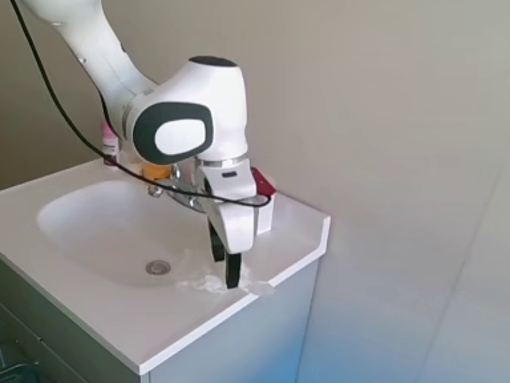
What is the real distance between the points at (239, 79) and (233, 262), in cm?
27.0
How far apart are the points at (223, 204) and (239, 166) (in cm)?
6.3
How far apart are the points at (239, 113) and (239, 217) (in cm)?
14.2
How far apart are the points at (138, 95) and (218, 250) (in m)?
0.314
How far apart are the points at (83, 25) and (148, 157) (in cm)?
18.2
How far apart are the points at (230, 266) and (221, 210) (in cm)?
12.1
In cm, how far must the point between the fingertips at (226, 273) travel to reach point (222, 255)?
4.2
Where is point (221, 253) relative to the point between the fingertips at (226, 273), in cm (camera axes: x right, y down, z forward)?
-0.9, -3.5, 2.5
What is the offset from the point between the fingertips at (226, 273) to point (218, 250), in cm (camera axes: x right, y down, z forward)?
-1.3, -3.9, 2.1
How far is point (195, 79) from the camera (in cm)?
68.2
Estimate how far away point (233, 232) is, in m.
0.740
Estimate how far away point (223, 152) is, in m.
0.736
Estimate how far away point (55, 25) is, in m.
0.634
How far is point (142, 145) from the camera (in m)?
0.681
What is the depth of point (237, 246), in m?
0.752
